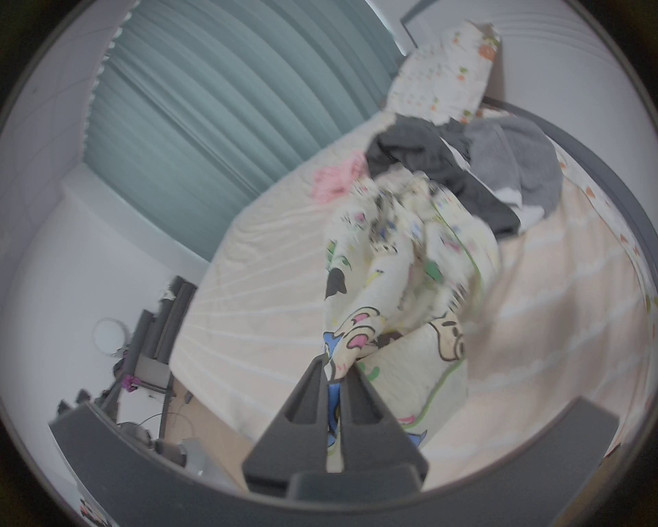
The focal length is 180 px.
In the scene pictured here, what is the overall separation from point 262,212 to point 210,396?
3.294 feet

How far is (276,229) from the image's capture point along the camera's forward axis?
0.75 m

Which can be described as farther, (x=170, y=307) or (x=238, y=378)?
(x=170, y=307)

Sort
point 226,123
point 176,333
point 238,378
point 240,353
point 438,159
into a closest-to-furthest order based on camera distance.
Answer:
point 438,159, point 238,378, point 240,353, point 226,123, point 176,333

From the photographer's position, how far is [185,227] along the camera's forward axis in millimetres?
1993

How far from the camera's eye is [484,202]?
204mm

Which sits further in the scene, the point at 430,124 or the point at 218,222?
the point at 218,222

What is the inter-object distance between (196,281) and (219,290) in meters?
2.08

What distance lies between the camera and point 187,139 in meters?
1.13

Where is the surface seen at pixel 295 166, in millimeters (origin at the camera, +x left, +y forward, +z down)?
(289, 1445, -862)

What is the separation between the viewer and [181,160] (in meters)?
1.28

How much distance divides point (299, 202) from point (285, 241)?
231 millimetres

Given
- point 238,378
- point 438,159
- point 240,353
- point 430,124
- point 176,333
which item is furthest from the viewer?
point 176,333

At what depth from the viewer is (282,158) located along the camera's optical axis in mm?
1385

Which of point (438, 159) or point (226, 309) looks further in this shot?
point (226, 309)

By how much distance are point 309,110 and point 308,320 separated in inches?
57.61

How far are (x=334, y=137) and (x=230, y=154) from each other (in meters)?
0.94

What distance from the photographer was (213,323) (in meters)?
0.67

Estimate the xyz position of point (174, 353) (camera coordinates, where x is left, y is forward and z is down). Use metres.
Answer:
(1.044, 0.880, 0.608)

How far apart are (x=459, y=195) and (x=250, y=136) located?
161.3 centimetres

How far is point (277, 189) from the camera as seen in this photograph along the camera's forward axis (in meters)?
1.16

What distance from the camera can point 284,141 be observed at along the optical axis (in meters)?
1.26

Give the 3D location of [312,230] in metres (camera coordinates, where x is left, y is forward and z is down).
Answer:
(0.049, 0.550, -0.106)
